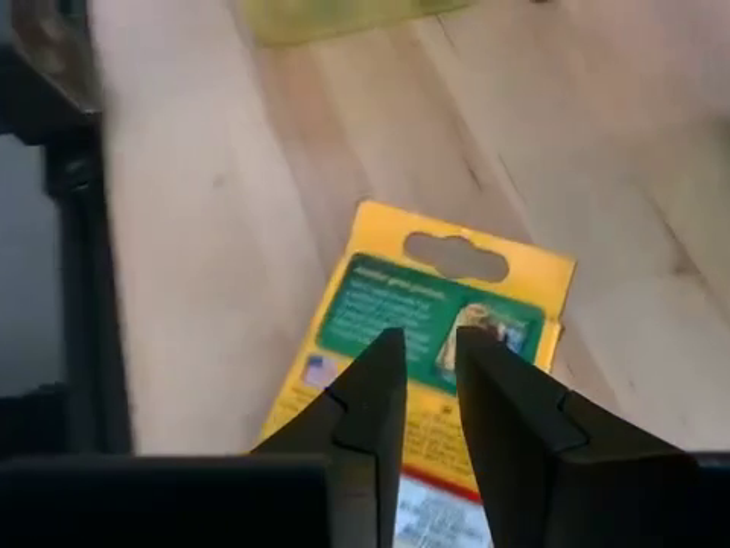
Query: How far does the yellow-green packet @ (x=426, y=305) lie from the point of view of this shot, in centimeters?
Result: ~15.6 cm.
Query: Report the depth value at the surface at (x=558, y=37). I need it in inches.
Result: ~8.0 in.
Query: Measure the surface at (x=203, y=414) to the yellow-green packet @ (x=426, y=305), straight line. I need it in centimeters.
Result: ~7.8 cm.
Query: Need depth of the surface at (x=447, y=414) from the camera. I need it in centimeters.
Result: ~14.2 cm.
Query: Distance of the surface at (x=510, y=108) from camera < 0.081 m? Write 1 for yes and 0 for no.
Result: 0
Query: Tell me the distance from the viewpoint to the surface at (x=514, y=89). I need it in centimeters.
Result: ~19.5 cm.
